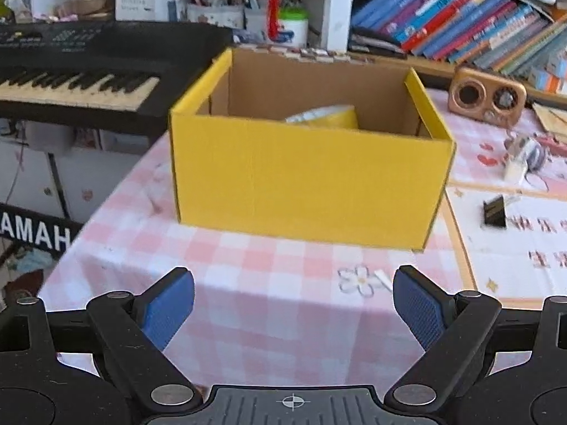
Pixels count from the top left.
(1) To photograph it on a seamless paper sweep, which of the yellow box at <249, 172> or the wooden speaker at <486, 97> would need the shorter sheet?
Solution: the wooden speaker
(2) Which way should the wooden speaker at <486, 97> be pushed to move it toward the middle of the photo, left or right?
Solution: left
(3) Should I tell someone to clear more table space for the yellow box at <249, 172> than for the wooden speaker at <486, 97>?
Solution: yes
